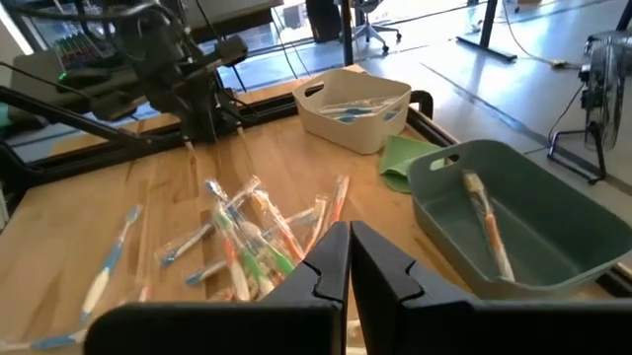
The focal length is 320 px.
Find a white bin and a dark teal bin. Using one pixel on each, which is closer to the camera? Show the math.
White bin: pixel (350, 87), depth ≈ 65.8 cm
Dark teal bin: pixel (567, 238), depth ≈ 35.1 cm
Comparison: 35.1 < 65.8
Closer to the camera: dark teal bin
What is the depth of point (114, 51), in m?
0.898
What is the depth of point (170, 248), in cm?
44.2
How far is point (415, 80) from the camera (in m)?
2.662
